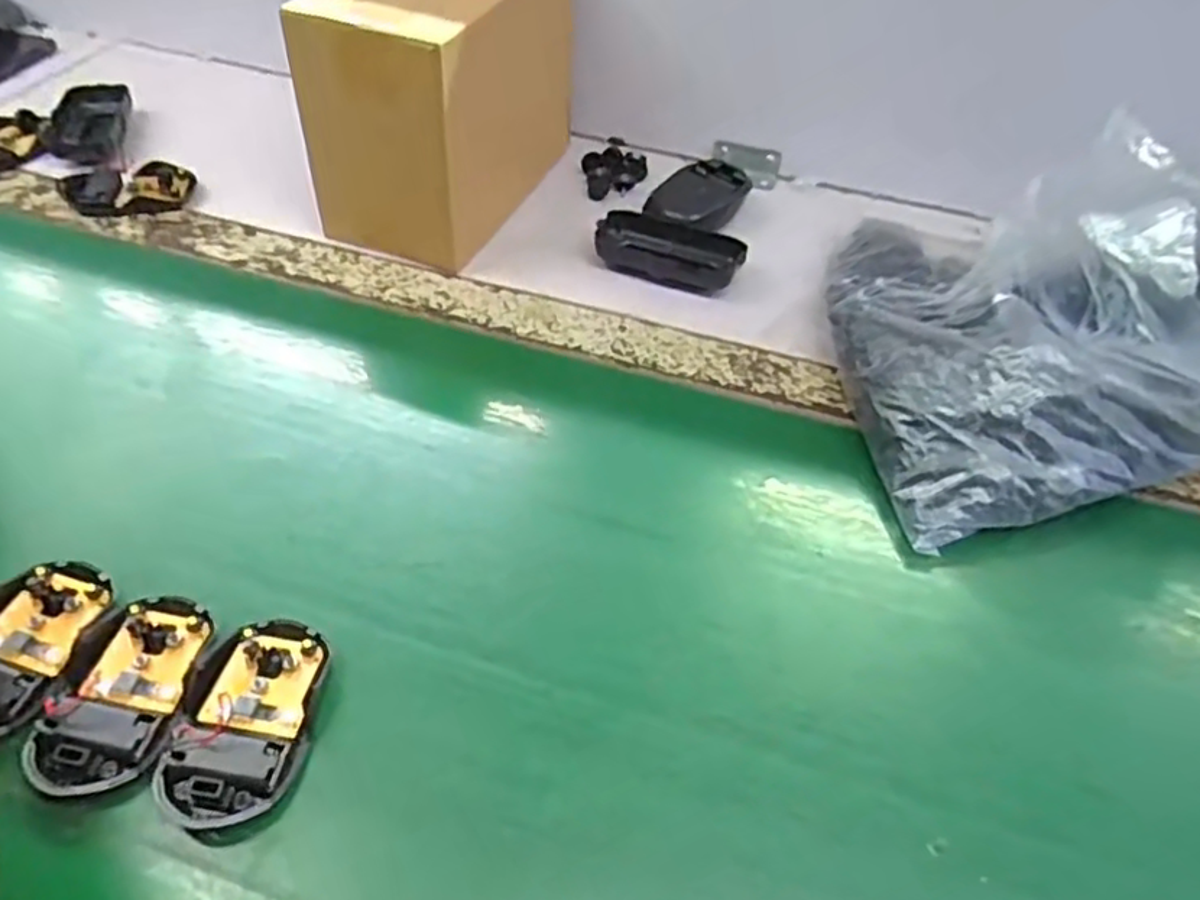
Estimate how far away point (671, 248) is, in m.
0.611
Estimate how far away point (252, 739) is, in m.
0.369
